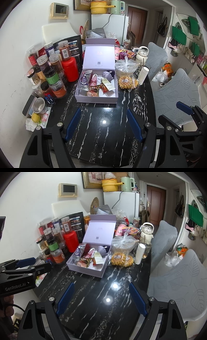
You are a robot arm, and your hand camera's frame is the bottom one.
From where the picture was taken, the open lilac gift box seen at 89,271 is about 42 centimeters away.
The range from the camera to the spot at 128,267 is 46 centimeters.
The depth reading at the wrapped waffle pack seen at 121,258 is 44 centimeters.
